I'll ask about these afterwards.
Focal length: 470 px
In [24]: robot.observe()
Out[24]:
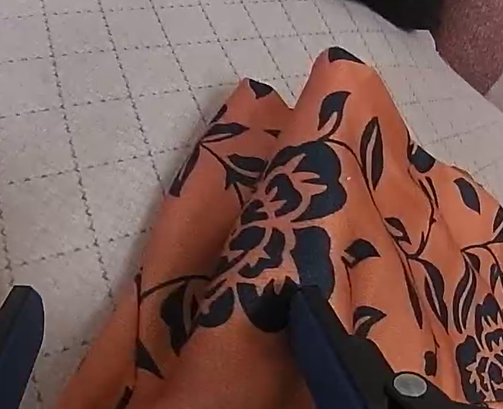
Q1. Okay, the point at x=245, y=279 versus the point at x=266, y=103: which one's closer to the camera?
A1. The point at x=245, y=279 is the nearer one.

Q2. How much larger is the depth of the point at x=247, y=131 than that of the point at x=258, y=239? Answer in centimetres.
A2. Depth difference is 7 centimetres.

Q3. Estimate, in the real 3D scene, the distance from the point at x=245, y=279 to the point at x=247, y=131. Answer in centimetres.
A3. Around 10 centimetres.

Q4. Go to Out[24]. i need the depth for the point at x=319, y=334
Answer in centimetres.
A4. 10 centimetres or so.

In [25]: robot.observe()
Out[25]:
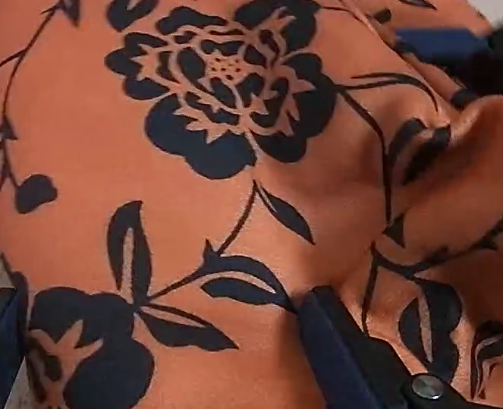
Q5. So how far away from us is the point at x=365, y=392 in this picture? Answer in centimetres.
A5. About 8 centimetres from the camera.

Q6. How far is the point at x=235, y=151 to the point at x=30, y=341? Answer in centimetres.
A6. Close to 8 centimetres.

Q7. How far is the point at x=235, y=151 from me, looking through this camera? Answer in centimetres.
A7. The camera is 14 centimetres from the point at x=235, y=151.

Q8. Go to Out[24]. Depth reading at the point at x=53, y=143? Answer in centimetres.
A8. I'd estimate 19 centimetres.

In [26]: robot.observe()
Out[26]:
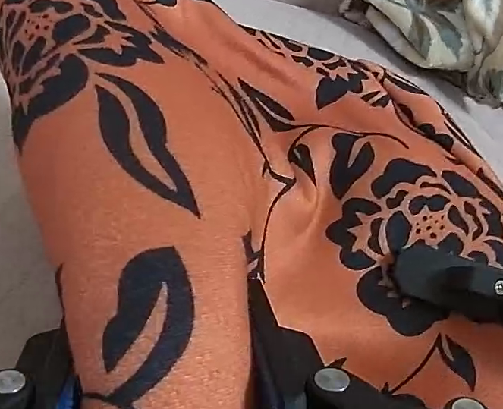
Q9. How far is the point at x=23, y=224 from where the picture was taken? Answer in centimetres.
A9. Looks like 21 centimetres.

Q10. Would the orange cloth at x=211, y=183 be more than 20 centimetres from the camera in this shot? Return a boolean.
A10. false

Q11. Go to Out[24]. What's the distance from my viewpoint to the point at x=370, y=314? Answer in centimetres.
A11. 14 centimetres.

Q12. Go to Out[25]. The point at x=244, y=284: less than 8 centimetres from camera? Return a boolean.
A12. false

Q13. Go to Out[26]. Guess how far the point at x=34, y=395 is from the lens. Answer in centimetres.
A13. 7 centimetres.

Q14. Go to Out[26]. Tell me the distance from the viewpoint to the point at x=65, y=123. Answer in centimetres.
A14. Around 10 centimetres.

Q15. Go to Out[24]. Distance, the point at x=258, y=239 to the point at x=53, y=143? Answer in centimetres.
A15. It's about 11 centimetres.

